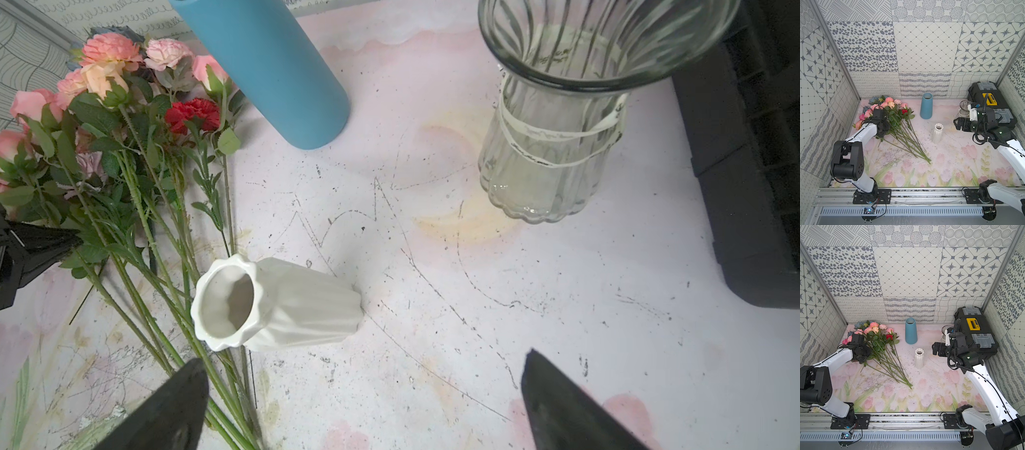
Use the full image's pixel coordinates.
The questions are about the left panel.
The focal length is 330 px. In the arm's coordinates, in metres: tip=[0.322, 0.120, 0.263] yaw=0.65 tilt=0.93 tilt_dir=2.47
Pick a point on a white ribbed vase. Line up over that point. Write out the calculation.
White ribbed vase: at (297, 301)
Where the gripper would land: (444, 356)
Error right in the picture: about -0.082 m
Error up in the picture: about 0.034 m
Picture right, in the arm's axes = (cos(yaw), sin(yaw)) = (cos(0.65), sin(0.65)) = (0.796, 0.605)
Picture up, in the arm's axes = (-sin(yaw), cos(yaw)) = (-0.605, 0.796)
Move = error right * picture right + error up * picture up = -0.082 * (0.796, 0.605) + 0.034 * (-0.605, 0.796) = (-0.086, -0.023) m
Goal = tip + move = (0.322, 0.120) + (-0.086, -0.023) = (0.236, 0.097) m
Distance to move = sqrt((-0.086)^2 + (-0.023)^2) = 0.089 m
Lined up before the move (within 0.02 m)? 0.089 >= 0.02, so no
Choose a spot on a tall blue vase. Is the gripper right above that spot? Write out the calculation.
Tall blue vase: at (256, 41)
Where the gripper would land: (444, 356)
Error right in the picture: about -0.122 m
Error up in the picture: about 0.233 m
Picture right, in the arm's axes = (cos(yaw), sin(yaw)) = (cos(0.65), sin(0.65)) = (0.796, 0.605)
Picture up, in the arm's axes = (-sin(yaw), cos(yaw)) = (-0.605, 0.796)
Move = error right * picture right + error up * picture up = -0.122 * (0.796, 0.605) + 0.233 * (-0.605, 0.796) = (-0.238, 0.112) m
Goal = tip + move = (0.322, 0.120) + (-0.238, 0.112) = (0.084, 0.232) m
Distance to move = sqrt((-0.238)^2 + 0.112^2) = 0.263 m
Lined up (within 0.02 m)? 0.263 >= 0.02, so no
